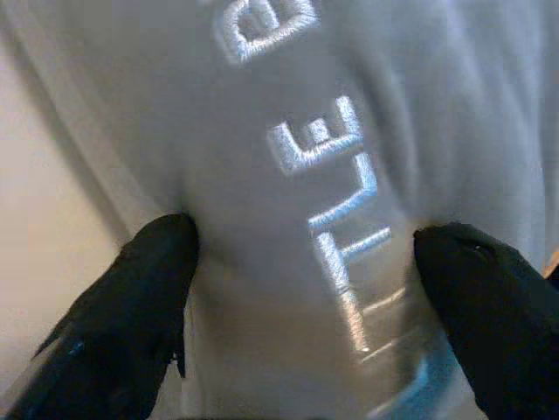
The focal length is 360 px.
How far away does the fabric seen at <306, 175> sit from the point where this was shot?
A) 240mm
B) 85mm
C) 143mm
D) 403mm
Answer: B
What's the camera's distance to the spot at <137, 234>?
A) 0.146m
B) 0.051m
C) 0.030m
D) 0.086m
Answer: D
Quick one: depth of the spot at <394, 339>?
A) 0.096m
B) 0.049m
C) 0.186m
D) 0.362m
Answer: A
